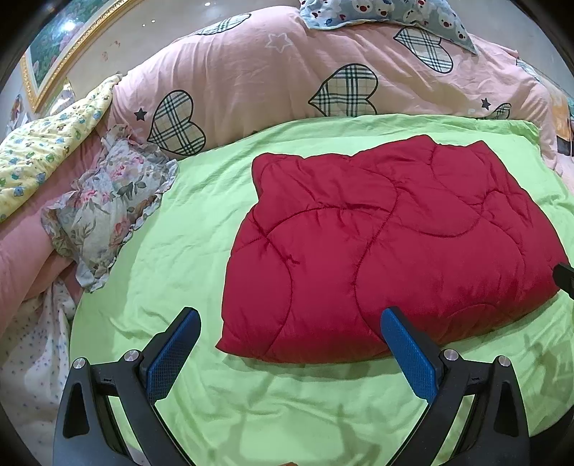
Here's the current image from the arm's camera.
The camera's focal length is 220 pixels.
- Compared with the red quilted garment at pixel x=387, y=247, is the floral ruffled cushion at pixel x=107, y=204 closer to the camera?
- no
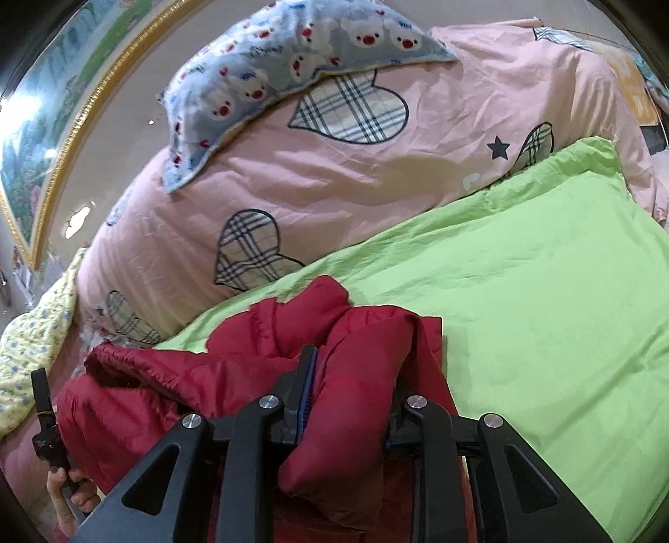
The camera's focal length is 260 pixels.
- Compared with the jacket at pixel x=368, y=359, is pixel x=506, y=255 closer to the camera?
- no
